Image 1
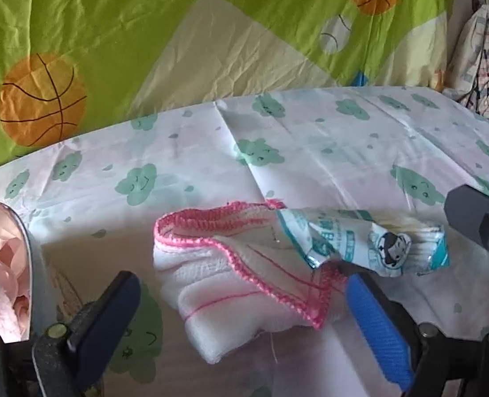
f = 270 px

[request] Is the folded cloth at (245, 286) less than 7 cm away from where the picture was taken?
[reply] No
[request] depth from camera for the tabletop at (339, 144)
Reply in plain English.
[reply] In this image, the depth of the tabletop at (339, 144) is roughly 28.7 cm.
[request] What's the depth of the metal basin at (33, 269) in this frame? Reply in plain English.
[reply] The distance between the lens and the metal basin at (33, 269) is 10.2 cm.
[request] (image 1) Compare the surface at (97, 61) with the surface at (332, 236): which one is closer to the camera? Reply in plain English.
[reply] Between the surface at (97, 61) and the surface at (332, 236), the one more in the foreground is the surface at (332, 236).
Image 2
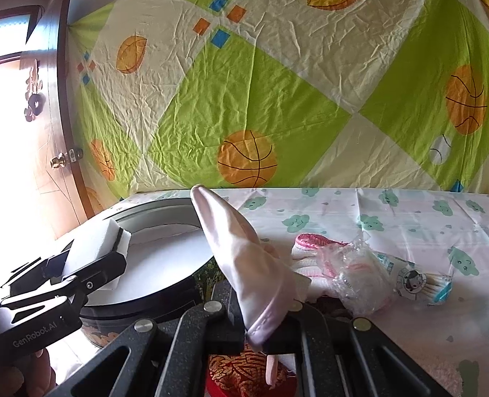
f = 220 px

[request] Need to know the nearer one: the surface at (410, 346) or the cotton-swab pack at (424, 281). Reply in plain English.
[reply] Of the surface at (410, 346) and the cotton-swab pack at (424, 281), nearest the camera position is the surface at (410, 346).
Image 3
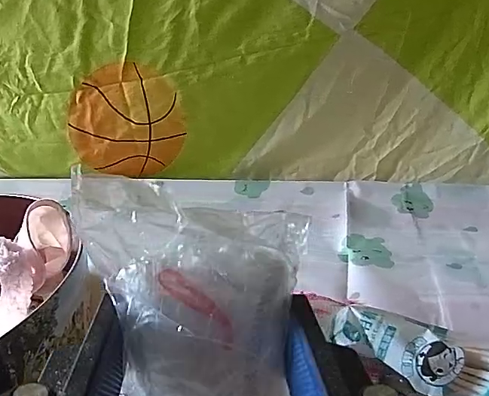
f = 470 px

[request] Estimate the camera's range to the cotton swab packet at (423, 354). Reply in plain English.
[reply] In this image, the depth of the cotton swab packet at (423, 354) is roughly 19.9 cm.
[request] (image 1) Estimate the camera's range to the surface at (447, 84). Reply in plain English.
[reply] The estimated depth of the surface at (447, 84) from the camera is 46.4 cm.
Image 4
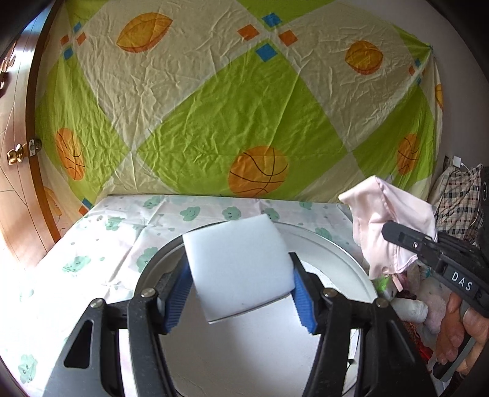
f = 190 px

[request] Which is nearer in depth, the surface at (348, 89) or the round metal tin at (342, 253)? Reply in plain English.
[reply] Weighing the surface at (348, 89) against the round metal tin at (342, 253) for camera distance, the nearer is the round metal tin at (342, 253).
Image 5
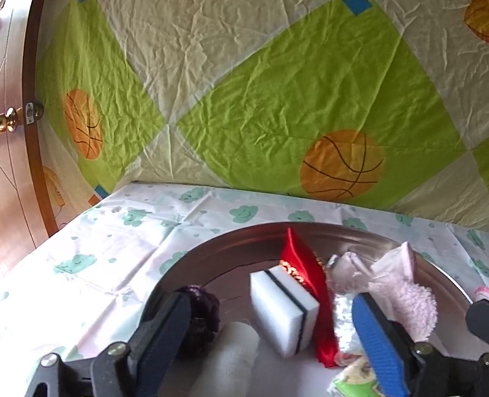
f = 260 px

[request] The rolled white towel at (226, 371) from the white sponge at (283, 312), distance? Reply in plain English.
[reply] The Euclidean distance from the rolled white towel at (226, 371) to the white sponge at (283, 312) measures 5.7 cm.
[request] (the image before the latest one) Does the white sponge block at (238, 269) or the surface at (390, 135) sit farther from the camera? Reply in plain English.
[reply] Looking at the white sponge block at (238, 269) and the surface at (390, 135), the one further back is the surface at (390, 135).
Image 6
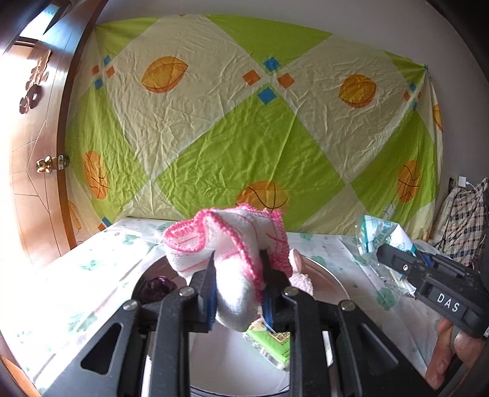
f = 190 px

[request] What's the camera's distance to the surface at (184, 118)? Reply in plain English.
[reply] The estimated depth of the surface at (184, 118) from the camera is 43.7 cm.
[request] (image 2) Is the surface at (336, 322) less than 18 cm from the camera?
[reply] Yes
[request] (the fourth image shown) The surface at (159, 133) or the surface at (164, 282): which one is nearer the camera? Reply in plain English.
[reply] Of the surface at (159, 133) and the surface at (164, 282), the lower depth value goes to the surface at (164, 282).
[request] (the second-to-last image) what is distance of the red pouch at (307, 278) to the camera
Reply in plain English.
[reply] The camera is separated from the red pouch at (307, 278) by 19.2 cm.
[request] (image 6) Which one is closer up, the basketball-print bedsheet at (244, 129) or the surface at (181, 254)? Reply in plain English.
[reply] For the basketball-print bedsheet at (244, 129) versus the surface at (181, 254), closer to the camera is the surface at (181, 254).
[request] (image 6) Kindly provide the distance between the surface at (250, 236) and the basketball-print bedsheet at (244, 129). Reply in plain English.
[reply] Measured in 3D, the distance from the surface at (250, 236) to the basketball-print bedsheet at (244, 129) is 39.8 cm.
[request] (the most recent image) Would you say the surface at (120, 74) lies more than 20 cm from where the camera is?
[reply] Yes
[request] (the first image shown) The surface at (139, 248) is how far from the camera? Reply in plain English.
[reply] Measured from the camera, the surface at (139, 248) is 19.6 cm away.
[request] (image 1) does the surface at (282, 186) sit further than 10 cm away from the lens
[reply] Yes
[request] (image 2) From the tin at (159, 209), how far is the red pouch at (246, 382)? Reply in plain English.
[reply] distance from the tin at (159, 209) to the red pouch at (246, 382) is roughly 33.9 cm
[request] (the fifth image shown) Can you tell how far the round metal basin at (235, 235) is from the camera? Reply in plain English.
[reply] Judging by eye, the round metal basin at (235, 235) is 24.9 cm from the camera.
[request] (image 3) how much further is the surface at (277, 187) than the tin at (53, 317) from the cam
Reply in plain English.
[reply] The difference in camera distance, the surface at (277, 187) minus the tin at (53, 317), is 30.8 cm.
